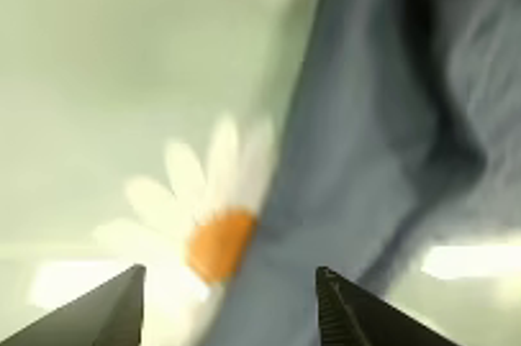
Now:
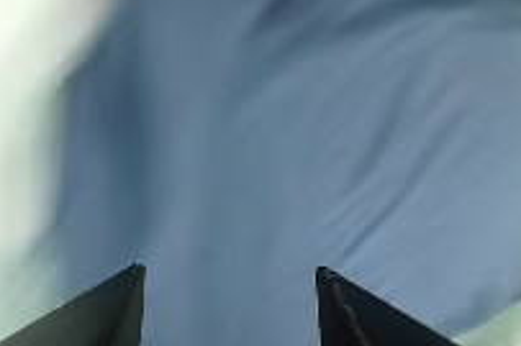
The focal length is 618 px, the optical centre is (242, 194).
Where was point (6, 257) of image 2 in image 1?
out of view
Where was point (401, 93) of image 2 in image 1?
out of view
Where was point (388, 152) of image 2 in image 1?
out of view
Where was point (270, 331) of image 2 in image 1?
[387, 182]
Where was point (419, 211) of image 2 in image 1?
out of view
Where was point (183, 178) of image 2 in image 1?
out of view
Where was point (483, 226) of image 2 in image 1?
out of view
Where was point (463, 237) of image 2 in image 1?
out of view
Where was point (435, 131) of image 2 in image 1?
out of view
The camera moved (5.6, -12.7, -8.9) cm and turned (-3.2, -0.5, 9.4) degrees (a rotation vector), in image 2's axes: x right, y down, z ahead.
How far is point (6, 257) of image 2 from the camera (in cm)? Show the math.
Same point in image 1: out of view, so can't triangulate
Depth by eye ≈ 26.4 cm
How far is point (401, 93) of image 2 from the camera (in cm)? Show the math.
Same point in image 1: out of view, so can't triangulate
Depth by eye ≈ 40.2 cm
